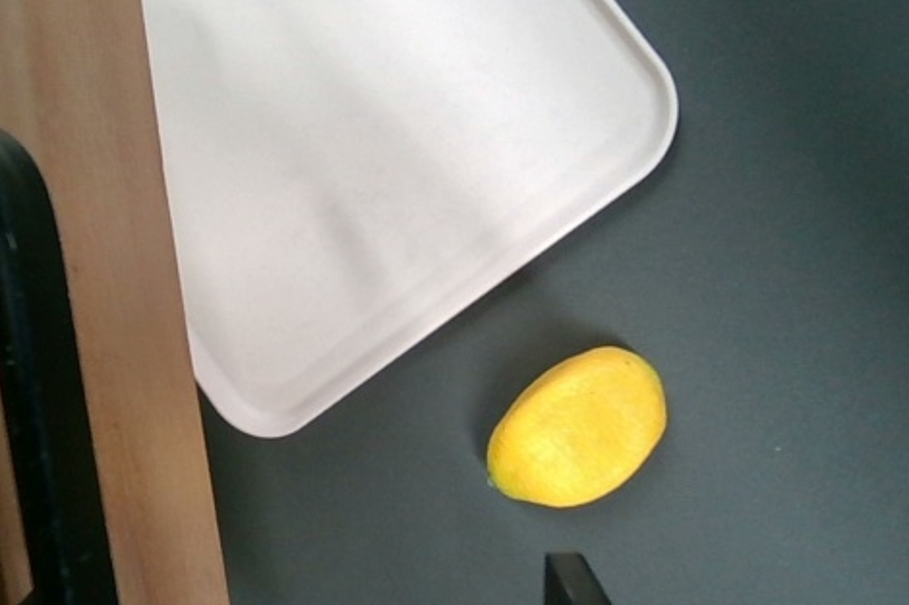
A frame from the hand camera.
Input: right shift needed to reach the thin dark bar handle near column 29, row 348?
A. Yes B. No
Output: B
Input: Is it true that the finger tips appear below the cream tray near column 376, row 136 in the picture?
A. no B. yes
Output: B
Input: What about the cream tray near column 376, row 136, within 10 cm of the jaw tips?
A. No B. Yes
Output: A
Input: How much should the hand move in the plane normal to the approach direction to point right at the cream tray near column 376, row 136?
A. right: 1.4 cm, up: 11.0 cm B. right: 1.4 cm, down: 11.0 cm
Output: A
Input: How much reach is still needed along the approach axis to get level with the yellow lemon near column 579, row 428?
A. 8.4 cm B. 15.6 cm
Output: B
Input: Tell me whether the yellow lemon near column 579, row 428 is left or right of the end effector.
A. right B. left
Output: A
